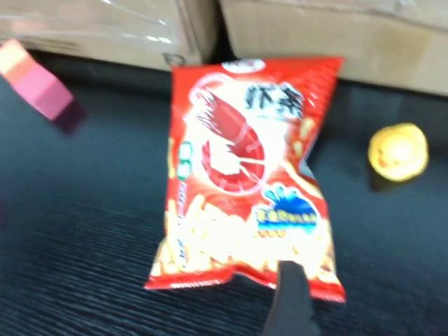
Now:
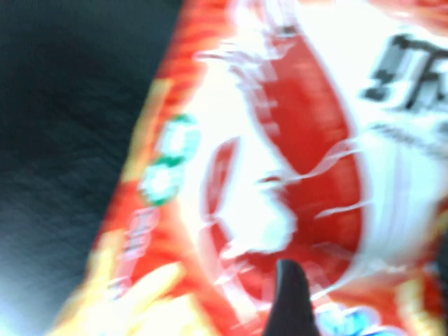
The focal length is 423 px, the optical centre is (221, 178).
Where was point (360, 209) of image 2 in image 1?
[259, 145]
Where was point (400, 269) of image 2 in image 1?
[284, 163]
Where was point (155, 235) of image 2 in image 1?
[188, 189]
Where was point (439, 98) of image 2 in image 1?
[270, 101]
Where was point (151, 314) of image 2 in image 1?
[197, 218]
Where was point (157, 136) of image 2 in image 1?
[177, 154]
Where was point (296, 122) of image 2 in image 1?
[226, 126]
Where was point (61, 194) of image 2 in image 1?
[139, 212]
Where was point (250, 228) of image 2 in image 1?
[223, 168]
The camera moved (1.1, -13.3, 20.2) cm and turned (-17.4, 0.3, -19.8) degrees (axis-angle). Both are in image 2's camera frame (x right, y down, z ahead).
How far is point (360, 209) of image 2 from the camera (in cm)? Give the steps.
In image 1: (259, 145)
Lens distortion: small
Without the rotation = (259, 145) rotated by (17.4, -0.3, 19.8) degrees = (292, 27)
Disparity in y = 27 − 209 = -182 px
Pixels from centre = 27 − 178 = -151 px
Depth = (focal length × move down − pixels from centre × move ahead) ÷ disparity = (423 × (-13.3) − (-151) × 20.2) ÷ (-182) = (-5625.9 − (-3050.2)) ÷ (-182) = -2575.7 ÷ (-182) = 14.2 cm
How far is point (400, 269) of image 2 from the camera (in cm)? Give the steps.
In image 1: (284, 163)
Lens distortion: small
Without the rotation = (284, 163) rotated by (17.4, -0.3, 19.8) degrees = (309, 55)
Disparity in y = 55 − 269 = -214 px
Pixels from centre = 55 − 178 = -123 px
Depth = (focal length × move down − pixels from centre × move ahead) ÷ disparity = (423 × (-13.3) − (-123) × 20.2) ÷ (-214) = (-5625.9 − (-2484.6)) ÷ (-214) = -3141.3 ÷ (-214) = 14.7 cm
